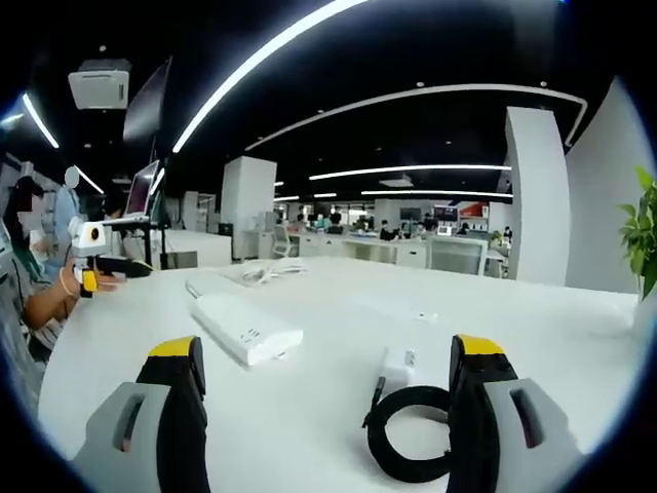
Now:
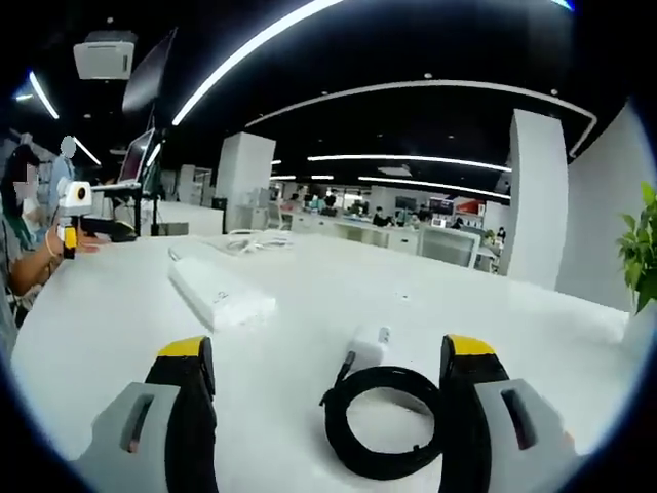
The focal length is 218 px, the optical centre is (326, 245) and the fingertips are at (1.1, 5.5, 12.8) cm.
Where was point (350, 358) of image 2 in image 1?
[381, 384]
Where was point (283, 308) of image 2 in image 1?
[309, 339]
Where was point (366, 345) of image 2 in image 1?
[395, 369]
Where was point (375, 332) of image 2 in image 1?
[401, 356]
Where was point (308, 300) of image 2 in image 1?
[332, 328]
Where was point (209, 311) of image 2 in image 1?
[242, 350]
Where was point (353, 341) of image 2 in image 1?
[382, 367]
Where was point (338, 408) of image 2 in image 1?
[377, 427]
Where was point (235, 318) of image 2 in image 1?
[267, 354]
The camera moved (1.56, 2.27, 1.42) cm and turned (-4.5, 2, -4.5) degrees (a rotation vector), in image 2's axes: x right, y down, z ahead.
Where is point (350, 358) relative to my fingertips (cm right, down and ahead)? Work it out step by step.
Same point in image 1: (381, 384)
Lens distortion: too large to triangulate
Estimated depth ≈ 16.6 cm
Right of the camera ≈ 2.0 cm
Down from the camera ≈ 9.6 cm
Offset = (right, down, depth) - fingertips = (2.0, 9.6, 16.6) - (1.1, 5.5, 12.8) = (0.9, 4.1, 3.8) cm
Between the fingers? no
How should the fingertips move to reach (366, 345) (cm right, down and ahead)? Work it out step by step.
Same point in image 1: (395, 369)
Lens distortion: too large to triangulate
Estimated depth ≈ 17.1 cm
Right of the camera ≈ 3.5 cm
Down from the camera ≈ 8.6 cm
Offset = (right, down, depth) - fingertips = (3.5, 8.6, 17.1) - (1.1, 5.5, 12.8) = (2.4, 3.1, 4.3) cm
Between the fingers? no
